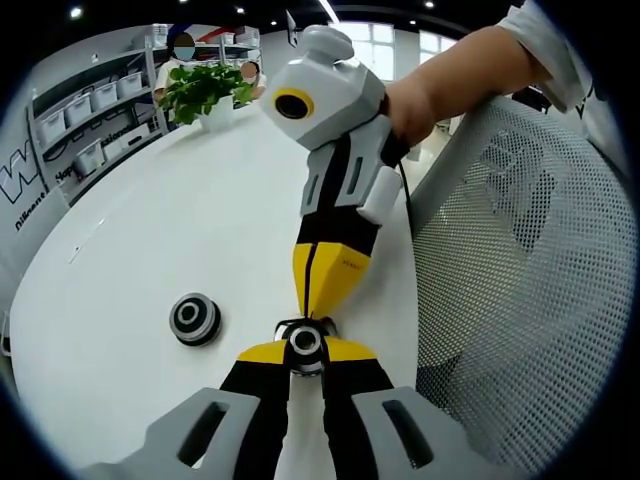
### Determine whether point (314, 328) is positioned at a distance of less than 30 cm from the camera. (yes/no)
Yes.

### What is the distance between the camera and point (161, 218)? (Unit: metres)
0.259 m.

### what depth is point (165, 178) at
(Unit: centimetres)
37.3 cm.

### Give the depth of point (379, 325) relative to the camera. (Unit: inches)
5.7 in.

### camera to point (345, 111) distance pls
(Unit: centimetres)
11.1 cm.

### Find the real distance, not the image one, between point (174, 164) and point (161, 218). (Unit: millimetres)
274 mm.

